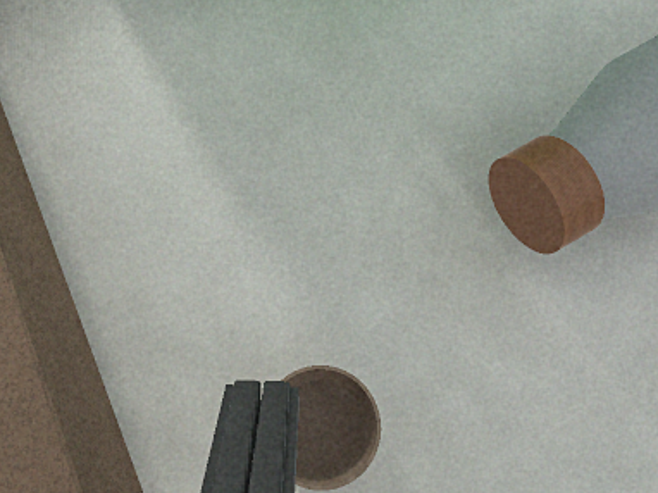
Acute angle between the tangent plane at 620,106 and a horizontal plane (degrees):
32°
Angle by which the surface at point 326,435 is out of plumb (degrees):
90°
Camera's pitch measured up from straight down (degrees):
19°
